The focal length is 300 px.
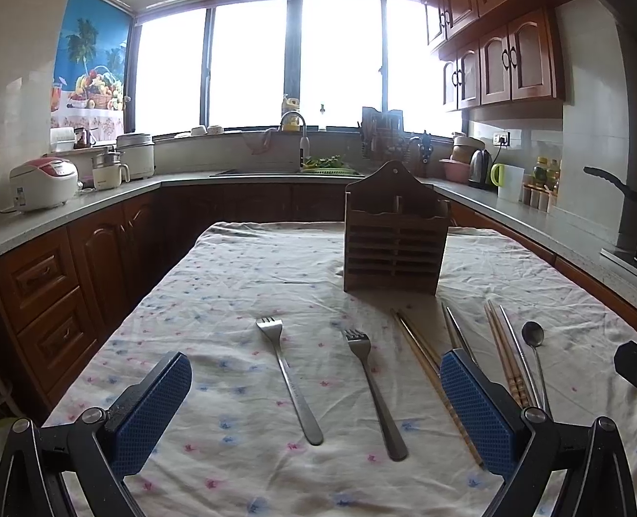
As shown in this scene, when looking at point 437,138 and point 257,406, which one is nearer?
point 257,406

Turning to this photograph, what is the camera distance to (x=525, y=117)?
124.4 cm

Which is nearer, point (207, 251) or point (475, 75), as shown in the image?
point (207, 251)

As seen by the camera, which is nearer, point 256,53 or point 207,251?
point 207,251

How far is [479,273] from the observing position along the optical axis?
497 mm

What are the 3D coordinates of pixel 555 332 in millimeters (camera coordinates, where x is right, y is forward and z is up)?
(328, 312, -99)

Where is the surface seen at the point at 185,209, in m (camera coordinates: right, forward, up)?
(-0.703, 1.473, 0.260)

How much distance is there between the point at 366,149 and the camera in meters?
1.733

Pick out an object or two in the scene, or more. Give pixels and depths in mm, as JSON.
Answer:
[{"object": "floral tablecloth", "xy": [241, 497], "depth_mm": 144}]

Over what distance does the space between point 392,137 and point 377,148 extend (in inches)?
4.69

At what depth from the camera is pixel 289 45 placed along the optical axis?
1.795m

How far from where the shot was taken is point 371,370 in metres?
0.275

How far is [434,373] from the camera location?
265 millimetres

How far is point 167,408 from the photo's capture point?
82 mm

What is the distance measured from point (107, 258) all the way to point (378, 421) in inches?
48.03

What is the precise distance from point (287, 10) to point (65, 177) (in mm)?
1902

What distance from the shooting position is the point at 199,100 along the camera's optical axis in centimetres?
192.8

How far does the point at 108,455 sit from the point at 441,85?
90.68 inches
